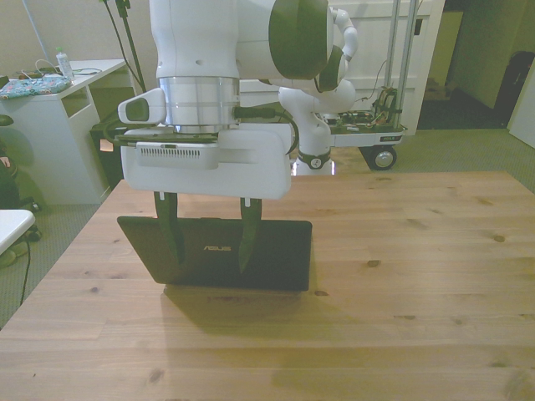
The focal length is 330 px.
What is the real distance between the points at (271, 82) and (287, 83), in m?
0.042
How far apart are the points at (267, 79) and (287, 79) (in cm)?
5.1
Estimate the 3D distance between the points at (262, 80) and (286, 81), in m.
0.061
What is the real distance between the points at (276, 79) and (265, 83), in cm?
3.5
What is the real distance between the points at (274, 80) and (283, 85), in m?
0.026
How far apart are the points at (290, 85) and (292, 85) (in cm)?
0.6
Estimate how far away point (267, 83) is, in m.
0.782
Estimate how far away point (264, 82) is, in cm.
78.0
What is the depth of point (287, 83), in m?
0.762
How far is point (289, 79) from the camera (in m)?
0.747
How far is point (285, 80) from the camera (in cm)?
75.2
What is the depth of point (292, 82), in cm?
75.2
